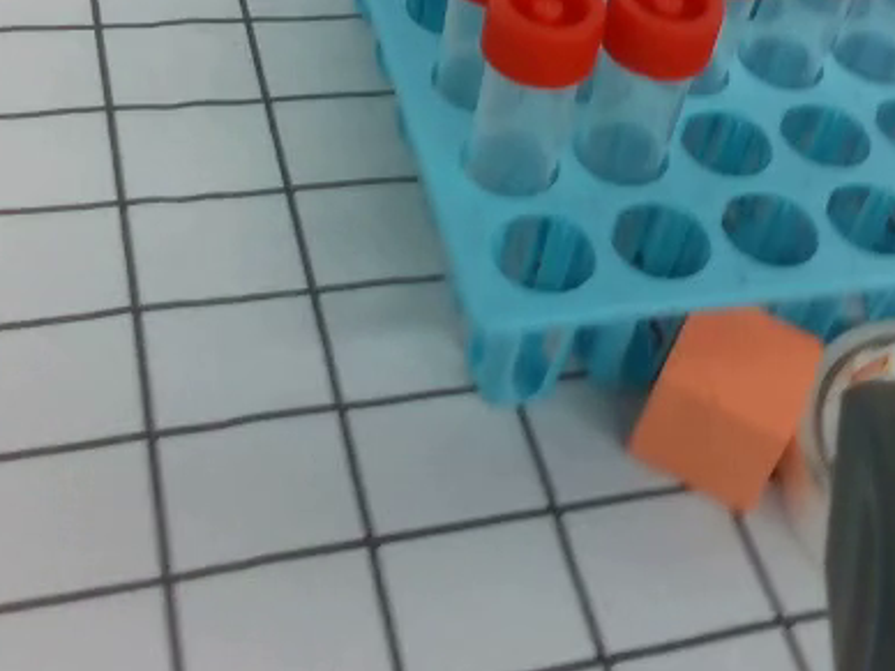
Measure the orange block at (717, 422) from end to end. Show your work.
True size: about 5.0 cm
Edge pixels: (687, 483), (771, 316)
Apparent size = sqrt((771 - 687)^2 + (483 - 316)^2) = 187 px
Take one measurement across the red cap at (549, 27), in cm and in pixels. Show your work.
True size: about 2.8 cm
Edge pixels: (485, 15), (600, 38)
Apparent size = sqrt((600 - 485)^2 + (38 - 15)^2) = 117 px
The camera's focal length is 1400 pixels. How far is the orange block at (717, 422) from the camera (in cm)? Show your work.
Distance from the camera = focal length * true size / apparent size = 1400 * 5.0 / 187 = 37.4 cm
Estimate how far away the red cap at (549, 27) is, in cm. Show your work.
Distance from the camera = focal length * true size / apparent size = 1400 * 2.8 / 117 = 33.5 cm
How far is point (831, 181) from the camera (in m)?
0.404
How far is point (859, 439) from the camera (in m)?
0.106
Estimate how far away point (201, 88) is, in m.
0.456
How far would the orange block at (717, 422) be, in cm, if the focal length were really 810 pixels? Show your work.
Distance from the camera = focal length * true size / apparent size = 810 * 5.0 / 187 = 21.7 cm
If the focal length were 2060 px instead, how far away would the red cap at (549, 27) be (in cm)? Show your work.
Distance from the camera = focal length * true size / apparent size = 2060 * 2.8 / 117 = 49.3 cm
